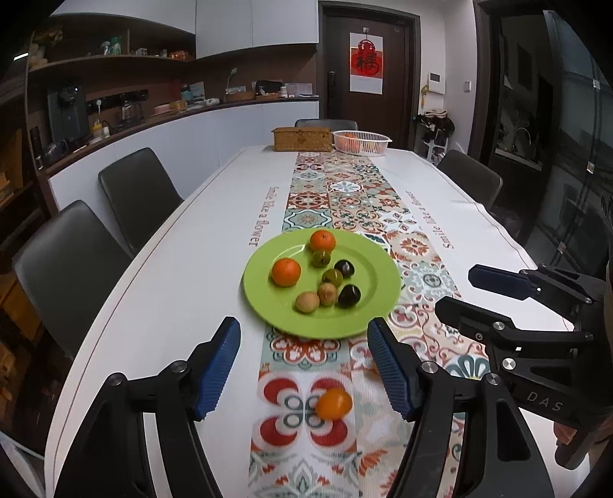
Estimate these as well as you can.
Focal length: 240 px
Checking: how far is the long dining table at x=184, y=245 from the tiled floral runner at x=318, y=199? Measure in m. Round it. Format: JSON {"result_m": 0.32}
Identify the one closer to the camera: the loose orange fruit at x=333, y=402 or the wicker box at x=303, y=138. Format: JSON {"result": "loose orange fruit"}
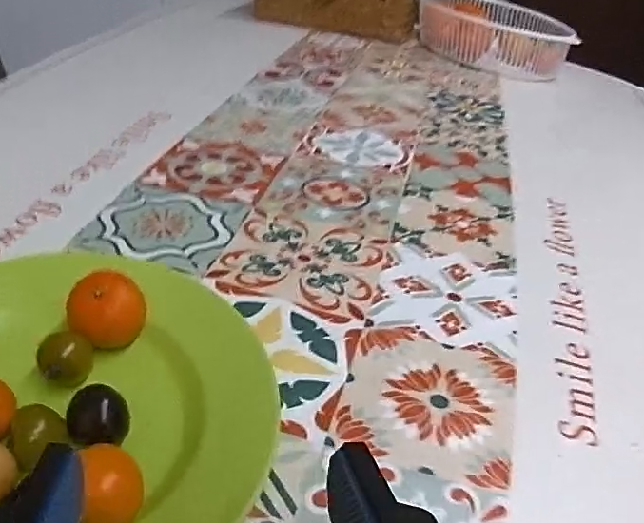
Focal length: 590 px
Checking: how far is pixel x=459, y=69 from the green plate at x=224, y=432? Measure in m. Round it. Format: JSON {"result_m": 0.69}
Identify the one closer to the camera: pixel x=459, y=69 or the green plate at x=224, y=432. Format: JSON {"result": "green plate at x=224, y=432"}
